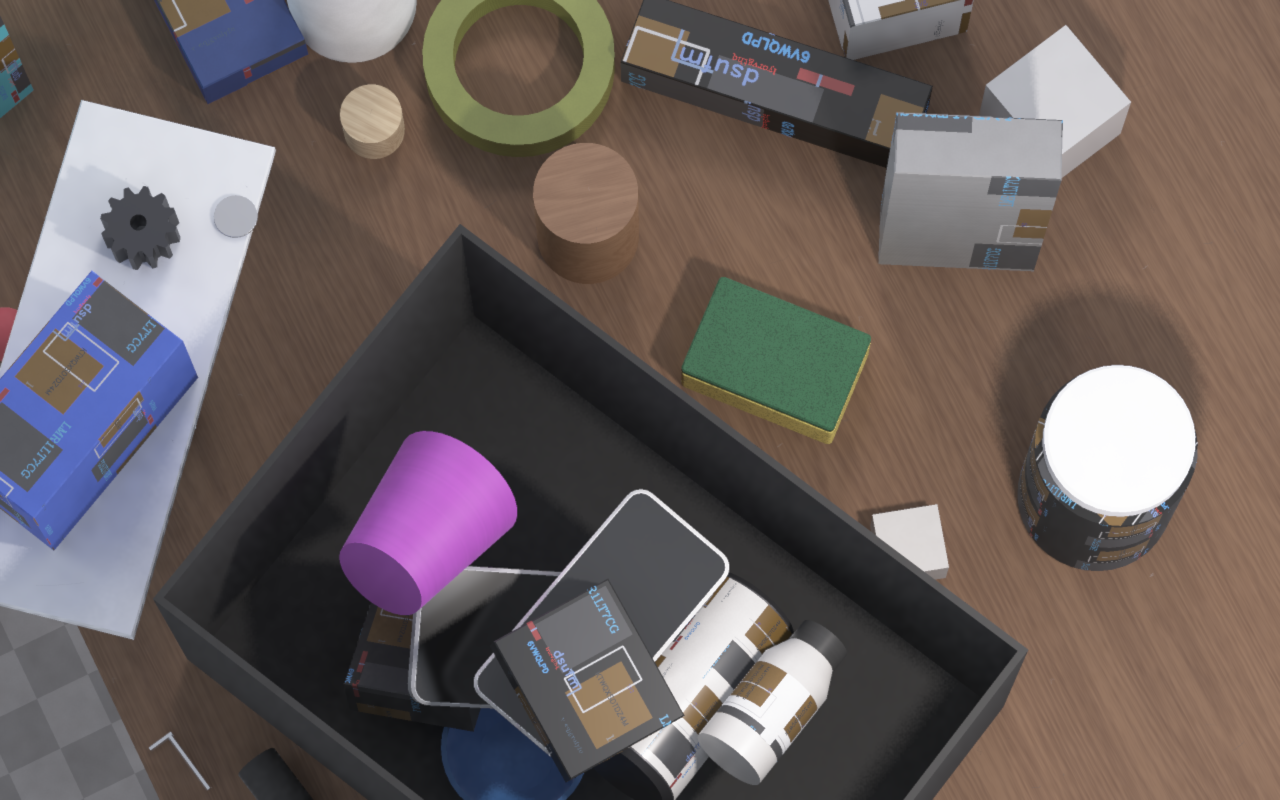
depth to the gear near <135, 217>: 236 centimeters.
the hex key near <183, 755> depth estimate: 241 centimeters.
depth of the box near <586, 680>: 228 centimeters.
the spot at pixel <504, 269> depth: 232 centimeters.
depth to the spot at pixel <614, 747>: 228 centimeters.
